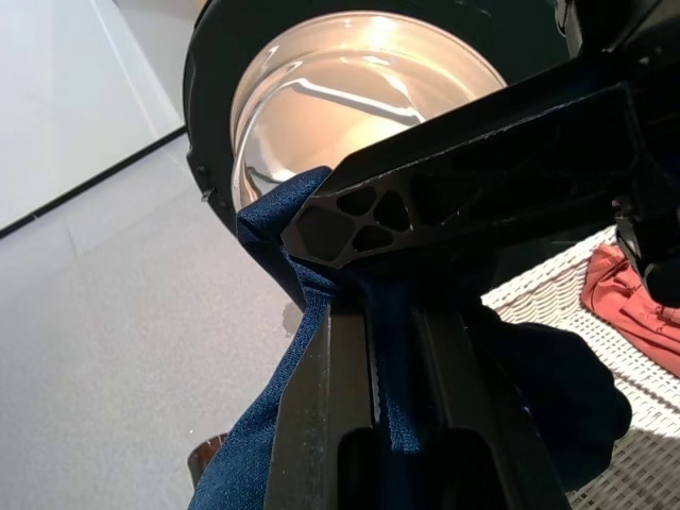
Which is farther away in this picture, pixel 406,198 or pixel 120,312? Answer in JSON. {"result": "pixel 120,312"}
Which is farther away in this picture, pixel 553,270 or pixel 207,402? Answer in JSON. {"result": "pixel 207,402"}
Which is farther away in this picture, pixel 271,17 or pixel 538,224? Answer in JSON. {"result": "pixel 271,17"}
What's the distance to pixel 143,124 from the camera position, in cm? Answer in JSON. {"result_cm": 158.3}
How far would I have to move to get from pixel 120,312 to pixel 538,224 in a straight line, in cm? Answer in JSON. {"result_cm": 111.0}
